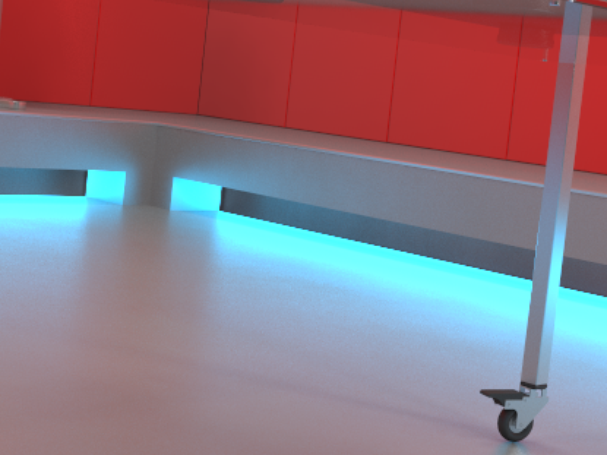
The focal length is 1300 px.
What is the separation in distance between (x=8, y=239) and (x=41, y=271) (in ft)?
1.36

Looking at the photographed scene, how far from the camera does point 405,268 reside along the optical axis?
3.14m

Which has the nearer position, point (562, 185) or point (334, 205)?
point (562, 185)

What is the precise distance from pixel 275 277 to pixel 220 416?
118 centimetres

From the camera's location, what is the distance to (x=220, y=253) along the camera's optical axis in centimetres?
305

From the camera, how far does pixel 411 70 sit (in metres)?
4.24

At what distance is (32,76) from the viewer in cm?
450

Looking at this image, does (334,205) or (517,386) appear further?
(334,205)

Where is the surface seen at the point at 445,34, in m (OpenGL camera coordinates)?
(0.13, 0.18, -1.17)

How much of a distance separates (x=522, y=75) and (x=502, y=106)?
119mm

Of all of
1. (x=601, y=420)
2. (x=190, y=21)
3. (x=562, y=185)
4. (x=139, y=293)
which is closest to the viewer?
(x=562, y=185)

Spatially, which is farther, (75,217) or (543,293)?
(75,217)

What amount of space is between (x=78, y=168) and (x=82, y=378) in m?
2.07

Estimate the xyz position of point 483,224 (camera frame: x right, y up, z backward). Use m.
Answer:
(0.42, 0.01, -3.03)

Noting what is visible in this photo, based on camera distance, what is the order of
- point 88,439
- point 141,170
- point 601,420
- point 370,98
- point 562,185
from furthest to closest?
point 370,98 → point 141,170 → point 601,420 → point 562,185 → point 88,439

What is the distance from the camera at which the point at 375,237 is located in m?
3.55

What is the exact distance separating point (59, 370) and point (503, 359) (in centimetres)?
77

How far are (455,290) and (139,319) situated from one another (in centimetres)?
93

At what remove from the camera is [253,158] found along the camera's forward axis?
3601mm

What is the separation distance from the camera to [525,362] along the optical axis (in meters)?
1.63

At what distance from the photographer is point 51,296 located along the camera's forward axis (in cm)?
229

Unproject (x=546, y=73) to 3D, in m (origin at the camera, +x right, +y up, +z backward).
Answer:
(0.73, 0.46, -3.86)

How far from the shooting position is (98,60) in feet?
15.3
